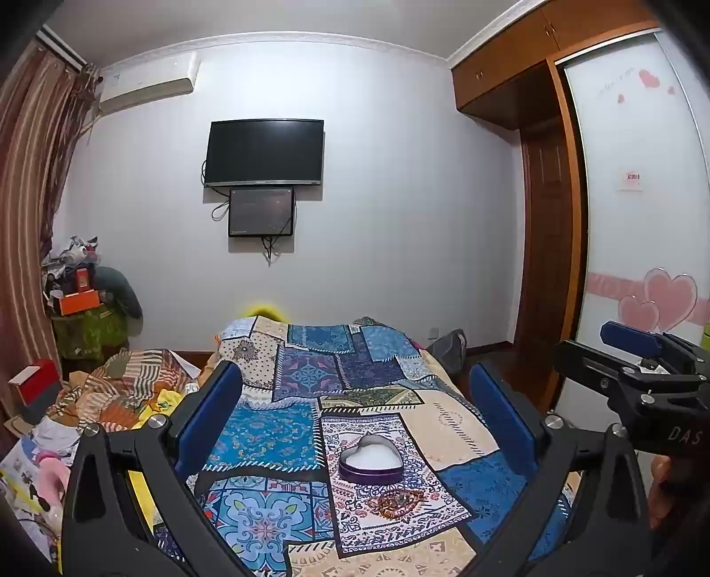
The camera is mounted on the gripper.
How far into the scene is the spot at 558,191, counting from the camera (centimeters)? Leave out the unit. 157.1
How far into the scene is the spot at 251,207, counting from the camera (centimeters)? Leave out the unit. 147.6
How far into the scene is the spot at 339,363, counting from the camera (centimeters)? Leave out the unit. 90.5
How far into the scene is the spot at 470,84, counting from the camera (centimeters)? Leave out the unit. 151.5
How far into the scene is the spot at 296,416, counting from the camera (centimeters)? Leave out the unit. 54.8
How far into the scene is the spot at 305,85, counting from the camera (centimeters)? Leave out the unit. 147.5
